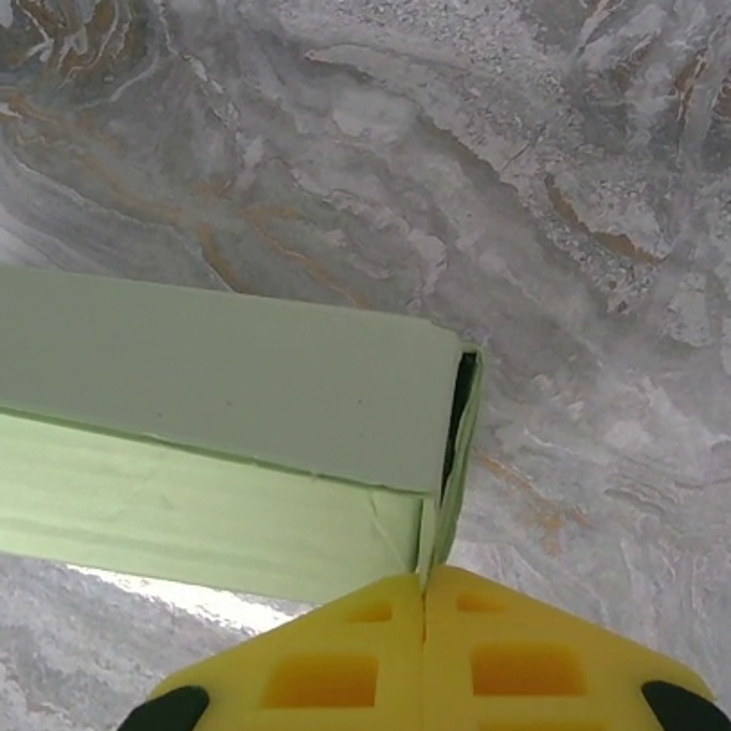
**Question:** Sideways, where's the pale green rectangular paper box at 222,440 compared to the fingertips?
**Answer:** It's 2.5 centimeters to the left.

